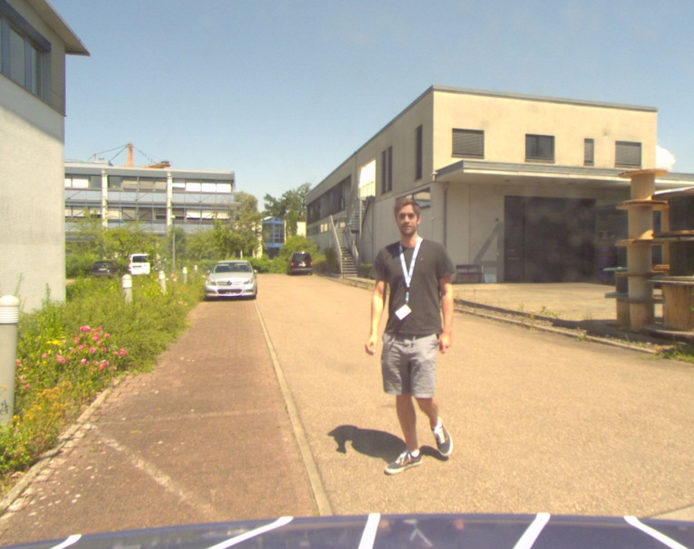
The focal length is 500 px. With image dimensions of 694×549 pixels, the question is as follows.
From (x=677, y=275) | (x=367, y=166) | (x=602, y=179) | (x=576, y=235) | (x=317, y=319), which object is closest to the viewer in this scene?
(x=677, y=275)

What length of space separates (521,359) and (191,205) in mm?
48988

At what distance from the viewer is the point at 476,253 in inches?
915

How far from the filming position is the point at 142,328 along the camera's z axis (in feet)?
25.1

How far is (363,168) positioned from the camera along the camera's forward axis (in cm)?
3748

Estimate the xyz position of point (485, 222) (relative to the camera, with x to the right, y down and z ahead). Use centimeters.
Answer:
(664, -251, 2327)

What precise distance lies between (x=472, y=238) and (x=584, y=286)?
5573 mm

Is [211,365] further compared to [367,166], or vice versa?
[367,166]

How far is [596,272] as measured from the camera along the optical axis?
2461 cm

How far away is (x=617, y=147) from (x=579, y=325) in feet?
59.6

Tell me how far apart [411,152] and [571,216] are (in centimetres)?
872

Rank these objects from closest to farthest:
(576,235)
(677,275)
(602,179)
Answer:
1. (677,275)
2. (602,179)
3. (576,235)

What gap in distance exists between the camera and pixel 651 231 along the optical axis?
832cm

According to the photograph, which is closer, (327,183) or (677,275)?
(677,275)

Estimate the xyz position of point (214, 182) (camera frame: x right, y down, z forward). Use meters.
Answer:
(-13.61, -9.60, 52.61)

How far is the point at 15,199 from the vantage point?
14.2m

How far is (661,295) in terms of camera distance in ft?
24.1

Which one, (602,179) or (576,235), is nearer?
(602,179)

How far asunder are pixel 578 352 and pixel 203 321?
887cm

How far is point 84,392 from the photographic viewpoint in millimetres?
5337

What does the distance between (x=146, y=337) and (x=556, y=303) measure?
11.7 metres

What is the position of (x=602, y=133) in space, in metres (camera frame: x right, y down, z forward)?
(12.91, -7.11, 24.27)

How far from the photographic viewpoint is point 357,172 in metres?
37.9
